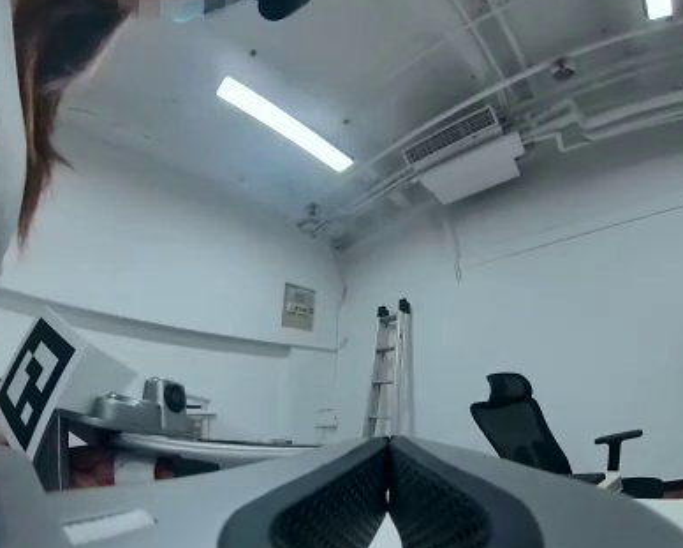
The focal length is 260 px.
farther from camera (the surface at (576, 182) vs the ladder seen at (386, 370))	The ladder seen at (386, 370)
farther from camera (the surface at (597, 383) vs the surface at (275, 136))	The surface at (275, 136)
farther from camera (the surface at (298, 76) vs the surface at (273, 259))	The surface at (273, 259)
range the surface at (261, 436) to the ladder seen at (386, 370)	1.4m
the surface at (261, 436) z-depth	2.4m
